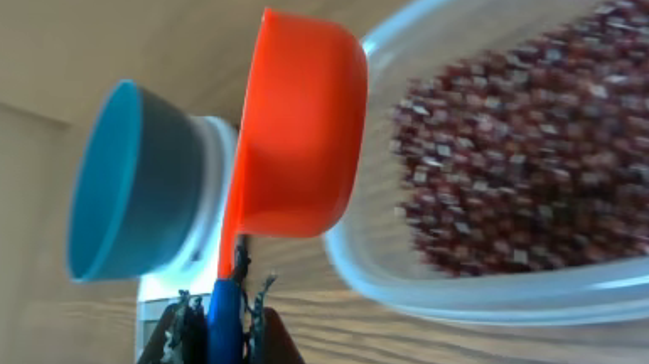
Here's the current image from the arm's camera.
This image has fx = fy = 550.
The z-distance from the camera to the spot at (x=501, y=329) is 0.249 m.
Between the spot at (x=292, y=310) and the spot at (x=516, y=48), the one that comes first in depth is the spot at (x=516, y=48).
Of the spot at (x=149, y=164) and the spot at (x=607, y=176), the camera is farther from the spot at (x=149, y=164).
Checking the spot at (x=112, y=39) against the spot at (x=245, y=277), the farther from the camera turns out to be the spot at (x=112, y=39).
